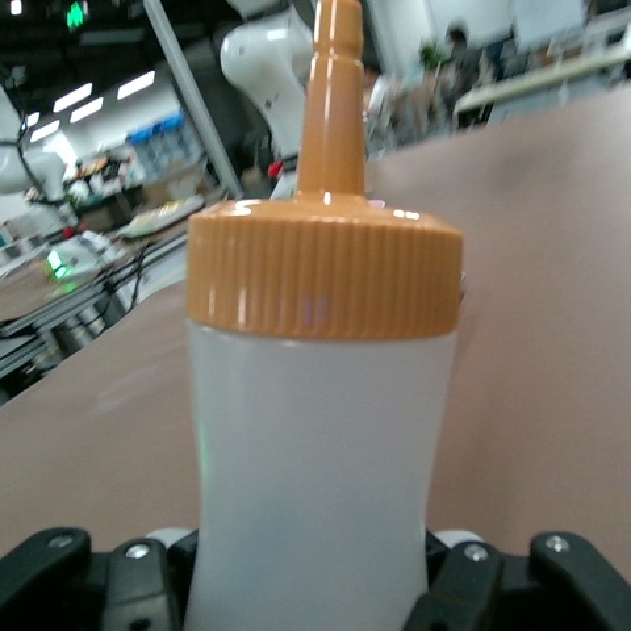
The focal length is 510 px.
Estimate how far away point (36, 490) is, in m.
0.472
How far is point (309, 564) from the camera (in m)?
0.080
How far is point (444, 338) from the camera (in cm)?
8.5
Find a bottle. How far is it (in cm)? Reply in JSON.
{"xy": [322, 292], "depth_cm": 7.3}
